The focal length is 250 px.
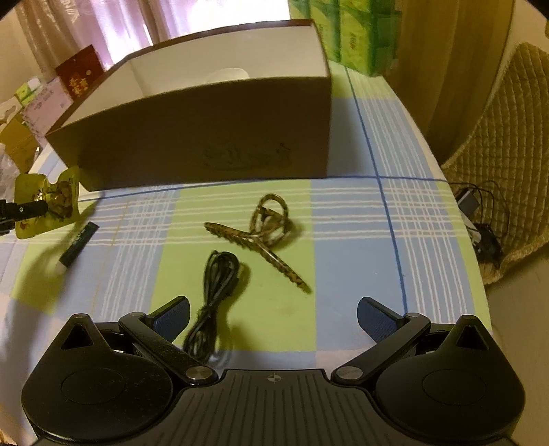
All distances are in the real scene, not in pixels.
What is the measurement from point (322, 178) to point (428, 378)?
0.785ft

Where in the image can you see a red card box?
(80,75)

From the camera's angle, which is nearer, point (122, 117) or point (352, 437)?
point (352, 437)

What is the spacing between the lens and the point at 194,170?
26.7 cm

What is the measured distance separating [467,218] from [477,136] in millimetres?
266

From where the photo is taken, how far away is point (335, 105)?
33.7 cm

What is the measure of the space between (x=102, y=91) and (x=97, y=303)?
328 mm

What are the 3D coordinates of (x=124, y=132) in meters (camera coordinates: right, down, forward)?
(-0.155, -0.107, 0.215)

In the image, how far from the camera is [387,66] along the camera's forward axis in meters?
0.369

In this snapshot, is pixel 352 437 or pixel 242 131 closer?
pixel 352 437

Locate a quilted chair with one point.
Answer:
(507, 144)

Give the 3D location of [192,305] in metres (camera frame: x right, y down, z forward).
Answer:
(-0.071, 0.060, 0.208)

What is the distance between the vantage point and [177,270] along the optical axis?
0.749 ft

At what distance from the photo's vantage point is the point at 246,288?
0.213m

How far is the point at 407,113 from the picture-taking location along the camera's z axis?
0.319 meters

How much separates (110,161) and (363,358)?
0.317 m

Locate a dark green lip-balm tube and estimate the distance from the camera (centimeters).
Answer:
[78,244], 25.1 centimeters

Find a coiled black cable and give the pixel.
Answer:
(214, 292)

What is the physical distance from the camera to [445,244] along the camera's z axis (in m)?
0.211

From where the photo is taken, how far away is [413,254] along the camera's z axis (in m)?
0.211

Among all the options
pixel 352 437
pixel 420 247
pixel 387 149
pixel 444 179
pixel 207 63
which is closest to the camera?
pixel 352 437
